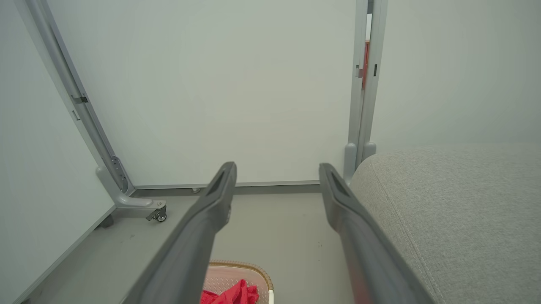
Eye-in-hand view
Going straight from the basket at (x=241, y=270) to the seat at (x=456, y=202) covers 42 cm.
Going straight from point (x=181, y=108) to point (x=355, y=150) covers 65 cm.
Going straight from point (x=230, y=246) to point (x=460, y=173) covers 64 cm.
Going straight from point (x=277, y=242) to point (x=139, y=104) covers 70 cm.
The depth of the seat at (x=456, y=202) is 29 cm.
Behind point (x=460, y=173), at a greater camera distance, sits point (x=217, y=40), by 29 cm.
